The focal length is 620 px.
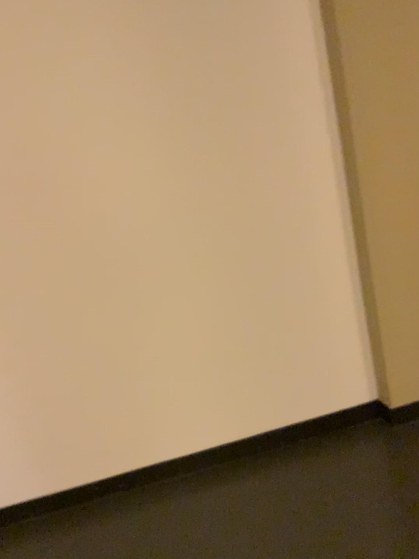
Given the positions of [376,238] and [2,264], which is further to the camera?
[376,238]

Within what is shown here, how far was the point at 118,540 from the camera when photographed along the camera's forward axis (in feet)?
8.04

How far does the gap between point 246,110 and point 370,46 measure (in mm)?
560

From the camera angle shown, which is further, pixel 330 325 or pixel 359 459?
pixel 330 325

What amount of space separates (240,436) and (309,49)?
174 cm

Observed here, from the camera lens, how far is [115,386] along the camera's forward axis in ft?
8.97

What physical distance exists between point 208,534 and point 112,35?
6.50ft

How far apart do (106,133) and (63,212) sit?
0.36 m

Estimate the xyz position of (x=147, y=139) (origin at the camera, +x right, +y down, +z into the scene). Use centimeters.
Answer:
(-25, -57, 258)

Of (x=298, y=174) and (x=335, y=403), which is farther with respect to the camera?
(x=335, y=403)

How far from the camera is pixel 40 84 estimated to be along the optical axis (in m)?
2.45

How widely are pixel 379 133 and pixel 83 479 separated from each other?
1.99m

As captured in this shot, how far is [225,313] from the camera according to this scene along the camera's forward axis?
2.79 metres

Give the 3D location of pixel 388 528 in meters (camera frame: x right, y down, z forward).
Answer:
(0.64, 0.89, 2.20)

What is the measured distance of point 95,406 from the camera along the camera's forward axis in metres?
2.73

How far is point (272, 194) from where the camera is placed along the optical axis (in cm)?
274

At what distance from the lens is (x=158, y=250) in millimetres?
2674

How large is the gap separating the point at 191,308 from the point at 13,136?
1011 millimetres

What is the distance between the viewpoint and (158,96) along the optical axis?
256 cm

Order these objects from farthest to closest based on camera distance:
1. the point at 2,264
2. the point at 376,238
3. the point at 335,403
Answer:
the point at 335,403 → the point at 376,238 → the point at 2,264

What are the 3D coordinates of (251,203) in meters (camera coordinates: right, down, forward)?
(0.18, -0.33, 2.73)

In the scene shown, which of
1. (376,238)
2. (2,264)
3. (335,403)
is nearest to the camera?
(2,264)

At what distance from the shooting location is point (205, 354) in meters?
2.80
